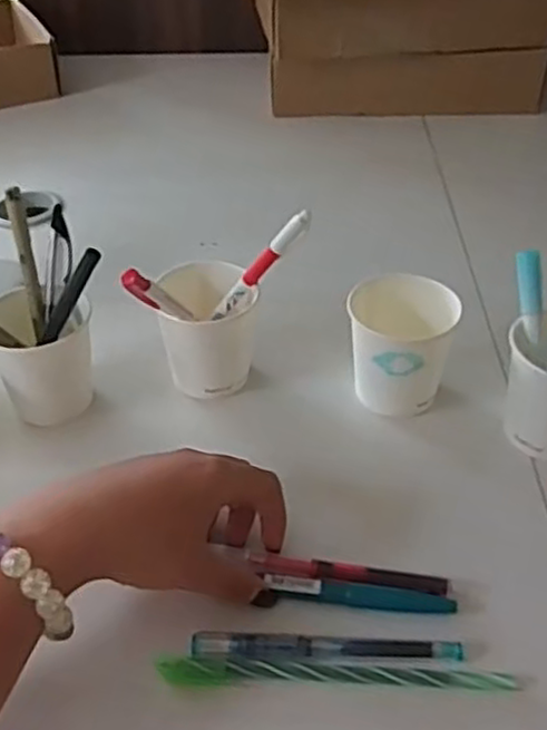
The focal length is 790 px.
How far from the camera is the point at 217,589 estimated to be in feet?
1.283

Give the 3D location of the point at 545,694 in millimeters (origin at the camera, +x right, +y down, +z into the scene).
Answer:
(125, 152, 372)

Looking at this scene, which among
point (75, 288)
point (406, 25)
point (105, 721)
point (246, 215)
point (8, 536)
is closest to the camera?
point (8, 536)

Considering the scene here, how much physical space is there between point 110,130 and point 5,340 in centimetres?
44.9

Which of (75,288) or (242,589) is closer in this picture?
(242,589)

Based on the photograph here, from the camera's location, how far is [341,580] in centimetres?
41.7

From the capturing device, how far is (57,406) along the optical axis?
1.626 ft

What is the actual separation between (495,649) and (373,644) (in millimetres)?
60

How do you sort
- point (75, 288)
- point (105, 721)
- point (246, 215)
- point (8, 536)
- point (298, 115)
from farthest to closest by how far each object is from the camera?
point (298, 115) > point (246, 215) > point (75, 288) > point (105, 721) > point (8, 536)

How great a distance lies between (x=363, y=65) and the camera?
2.704 ft

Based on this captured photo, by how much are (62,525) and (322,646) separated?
0.462ft

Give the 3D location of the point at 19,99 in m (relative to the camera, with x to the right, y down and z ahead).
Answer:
(-0.306, -0.319, 0.925)

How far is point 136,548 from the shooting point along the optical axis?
360 millimetres

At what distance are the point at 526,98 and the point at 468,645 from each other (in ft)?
2.143

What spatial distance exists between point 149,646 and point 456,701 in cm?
14.7

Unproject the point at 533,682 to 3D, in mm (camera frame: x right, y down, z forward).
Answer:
(121, 148, 377)

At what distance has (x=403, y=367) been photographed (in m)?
0.481

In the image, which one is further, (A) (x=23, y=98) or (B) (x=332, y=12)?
(A) (x=23, y=98)

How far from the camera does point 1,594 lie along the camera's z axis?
0.318m

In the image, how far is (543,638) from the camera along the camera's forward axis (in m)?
0.397

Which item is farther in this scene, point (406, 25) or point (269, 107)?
point (269, 107)

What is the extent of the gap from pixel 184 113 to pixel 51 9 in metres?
0.273

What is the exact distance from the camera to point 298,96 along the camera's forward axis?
2.799 feet
